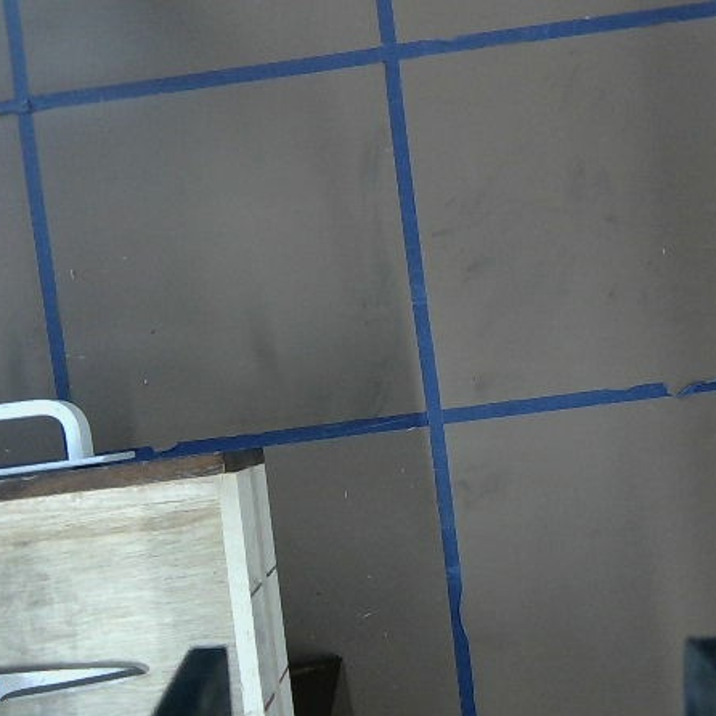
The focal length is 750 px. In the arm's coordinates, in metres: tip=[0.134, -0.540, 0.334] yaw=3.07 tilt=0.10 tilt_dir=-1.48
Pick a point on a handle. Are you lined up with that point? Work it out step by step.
Handle: at (66, 413)
Spot straight below the gripper: (428, 471)
Offset right in the picture ≈ -0.171 m
Offset up in the picture ≈ 0.049 m
Picture right, in the arm's axes = (cos(yaw), sin(yaw)) = (cos(3.07), sin(3.07)) = (-0.997, 0.072)
Picture up, in the arm's axes = (-sin(yaw), cos(yaw)) = (-0.072, -0.997)
Move = offset right × picture right + offset up × picture up = -0.171 × (-0.997, 0.072) + 0.049 × (-0.072, -0.997) = (0.167, -0.061) m
Goal = tip + move = (0.134, -0.540) + (0.167, -0.061) = (0.301, -0.601) m
Distance to move = √(0.167² + (-0.061)²) = 0.178 m
Lined up (within 0.02 m)? 0.178 ≥ 0.02, so no
